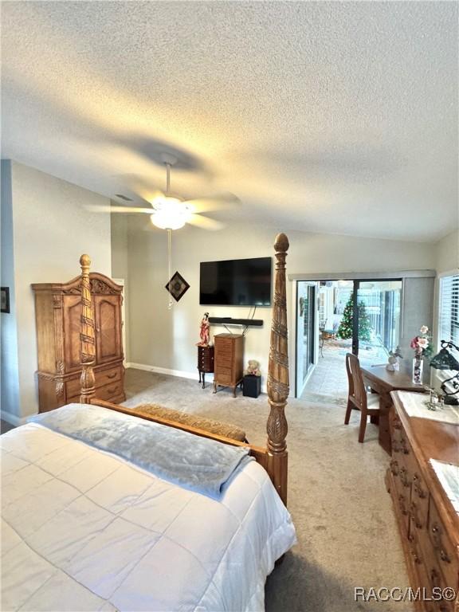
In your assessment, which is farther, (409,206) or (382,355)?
(382,355)

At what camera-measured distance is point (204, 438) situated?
62.1 inches

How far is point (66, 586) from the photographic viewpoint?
80 centimetres

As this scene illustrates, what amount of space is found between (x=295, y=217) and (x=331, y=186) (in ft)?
4.12

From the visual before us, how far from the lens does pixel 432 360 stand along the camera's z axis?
172 cm

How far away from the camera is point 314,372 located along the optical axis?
212 inches

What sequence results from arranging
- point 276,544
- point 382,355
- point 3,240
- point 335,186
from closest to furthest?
point 276,544 → point 335,186 → point 3,240 → point 382,355

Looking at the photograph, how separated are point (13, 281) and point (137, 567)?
342 centimetres

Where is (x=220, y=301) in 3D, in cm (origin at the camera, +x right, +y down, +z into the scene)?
(-17, -8, 459)

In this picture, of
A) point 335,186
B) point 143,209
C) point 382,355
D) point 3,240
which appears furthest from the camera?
point 382,355

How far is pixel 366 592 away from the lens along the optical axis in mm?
1415

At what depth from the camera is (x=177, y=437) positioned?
5.08 ft

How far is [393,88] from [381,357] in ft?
12.0

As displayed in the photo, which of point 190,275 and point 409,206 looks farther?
point 190,275

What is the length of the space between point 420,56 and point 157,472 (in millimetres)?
1993

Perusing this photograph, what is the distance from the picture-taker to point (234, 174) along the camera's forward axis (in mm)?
2156

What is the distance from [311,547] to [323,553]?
7cm

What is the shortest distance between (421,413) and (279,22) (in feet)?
6.99

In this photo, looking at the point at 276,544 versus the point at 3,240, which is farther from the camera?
the point at 3,240

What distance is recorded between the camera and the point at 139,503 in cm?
113

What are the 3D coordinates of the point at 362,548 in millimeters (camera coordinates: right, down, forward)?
(871, 1584, 1653)

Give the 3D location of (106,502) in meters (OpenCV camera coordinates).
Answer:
(-0.55, 0.88, 1.13)

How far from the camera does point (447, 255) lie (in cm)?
270
